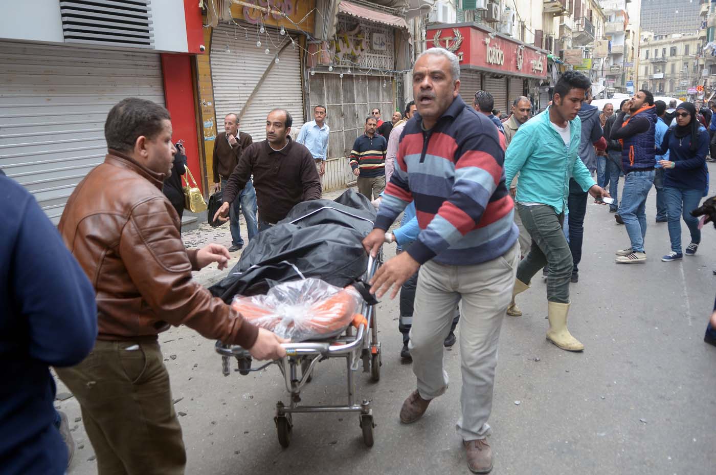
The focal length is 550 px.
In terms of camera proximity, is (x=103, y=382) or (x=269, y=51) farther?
(x=269, y=51)

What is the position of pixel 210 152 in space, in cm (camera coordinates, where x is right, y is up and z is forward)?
(-263, 152, 973)

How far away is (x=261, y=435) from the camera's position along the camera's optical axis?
3322 mm

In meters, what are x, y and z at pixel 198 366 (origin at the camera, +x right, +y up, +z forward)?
(-1.27, -1.03, 4.37)

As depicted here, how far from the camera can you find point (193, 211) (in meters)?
7.39

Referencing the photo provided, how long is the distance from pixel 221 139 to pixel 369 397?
17.5 ft

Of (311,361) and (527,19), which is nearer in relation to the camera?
(311,361)

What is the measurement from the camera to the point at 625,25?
76.1 m

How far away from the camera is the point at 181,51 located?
8.67m

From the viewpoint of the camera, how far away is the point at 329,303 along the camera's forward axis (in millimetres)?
2596

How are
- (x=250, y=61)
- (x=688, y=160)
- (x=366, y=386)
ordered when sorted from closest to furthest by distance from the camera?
(x=366, y=386)
(x=688, y=160)
(x=250, y=61)

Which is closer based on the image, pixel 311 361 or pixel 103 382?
pixel 103 382

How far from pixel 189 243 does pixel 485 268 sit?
20.8ft

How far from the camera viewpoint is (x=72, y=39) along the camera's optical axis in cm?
709

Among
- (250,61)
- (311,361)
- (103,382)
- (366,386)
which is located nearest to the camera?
(103,382)

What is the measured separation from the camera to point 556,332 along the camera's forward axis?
14.9 ft

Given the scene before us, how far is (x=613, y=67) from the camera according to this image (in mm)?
72750

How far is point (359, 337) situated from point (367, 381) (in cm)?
155

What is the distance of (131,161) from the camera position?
2.10 metres

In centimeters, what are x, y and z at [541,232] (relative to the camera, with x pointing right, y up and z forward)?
(149, 4, 443)

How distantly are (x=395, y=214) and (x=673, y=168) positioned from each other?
5.26 m

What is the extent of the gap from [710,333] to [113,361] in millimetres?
4481

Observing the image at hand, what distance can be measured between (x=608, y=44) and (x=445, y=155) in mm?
71990
